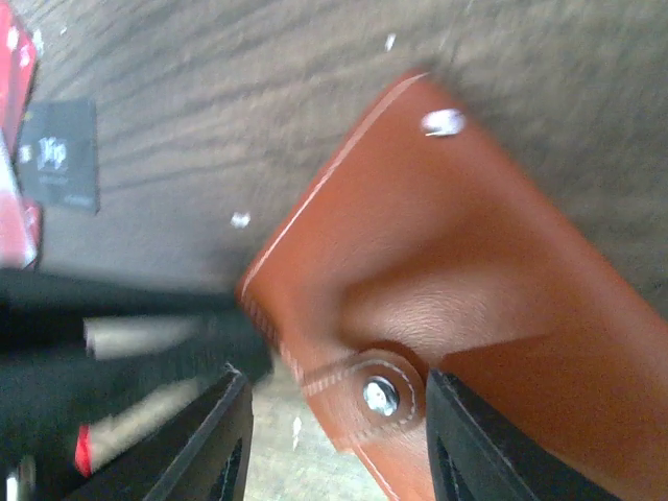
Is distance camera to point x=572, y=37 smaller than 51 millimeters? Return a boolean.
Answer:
False
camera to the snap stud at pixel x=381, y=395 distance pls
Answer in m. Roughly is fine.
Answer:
It's 0.11 meters away.
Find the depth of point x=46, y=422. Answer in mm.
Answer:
Somewhere near 88 millimeters.
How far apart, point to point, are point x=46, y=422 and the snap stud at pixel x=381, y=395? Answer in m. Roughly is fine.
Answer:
Looks like 0.08 meters.
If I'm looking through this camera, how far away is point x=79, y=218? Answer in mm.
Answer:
Looks like 207 millimeters.
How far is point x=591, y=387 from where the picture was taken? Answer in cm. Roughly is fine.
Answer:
I'd estimate 9 centimeters.
